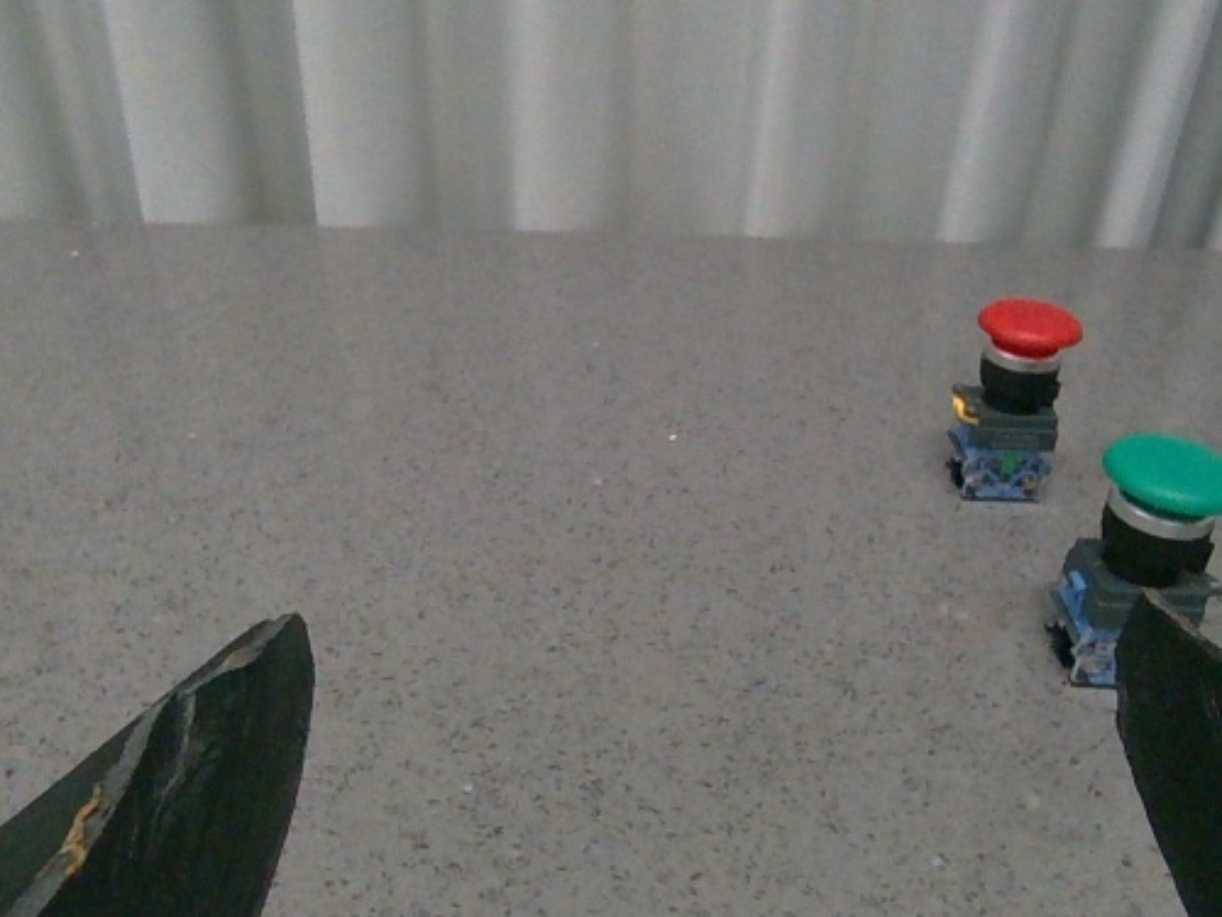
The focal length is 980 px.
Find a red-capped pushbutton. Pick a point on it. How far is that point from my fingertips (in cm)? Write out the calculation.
Where the fingertips would meet: pixel (693, 638), depth ≈ 10.2 cm
Red-capped pushbutton: pixel (1030, 331), depth ≈ 36.5 cm
Forward = object depth − fingertip depth = 36.5 − 10.2 = 26.3 cm
Right of the fingertips ≈ 15.0 cm
Down from the fingertips ≈ -5.9 cm
Straight-line distance = √(forward² + right² + down²) = √(26.3² + 15.0² + (-5.9)²) = 30.8 cm
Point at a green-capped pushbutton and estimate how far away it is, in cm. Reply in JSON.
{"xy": [1171, 478], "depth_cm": 27.7}
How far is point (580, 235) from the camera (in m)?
0.690
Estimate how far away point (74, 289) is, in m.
0.585
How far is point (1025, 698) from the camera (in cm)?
30.4
